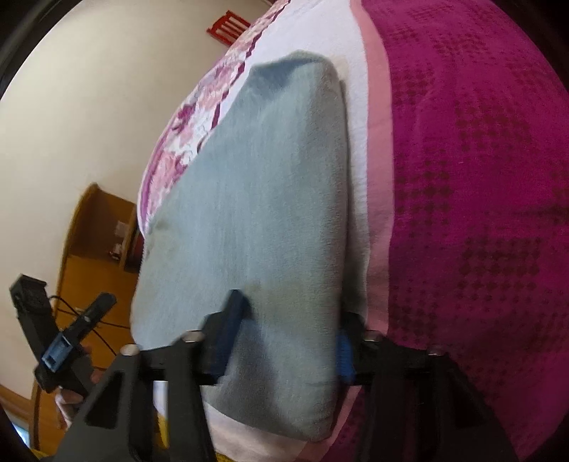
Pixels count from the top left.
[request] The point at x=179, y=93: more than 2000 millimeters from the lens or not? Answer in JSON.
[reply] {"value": false}
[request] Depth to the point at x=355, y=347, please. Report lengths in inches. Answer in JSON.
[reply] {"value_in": 2.5}
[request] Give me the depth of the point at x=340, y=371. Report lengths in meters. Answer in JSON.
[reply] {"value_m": 0.063}
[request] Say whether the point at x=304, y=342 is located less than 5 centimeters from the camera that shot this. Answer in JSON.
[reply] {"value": false}
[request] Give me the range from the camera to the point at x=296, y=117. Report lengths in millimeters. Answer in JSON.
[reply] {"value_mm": 92}
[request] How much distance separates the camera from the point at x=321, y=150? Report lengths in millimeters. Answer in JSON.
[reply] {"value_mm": 85}
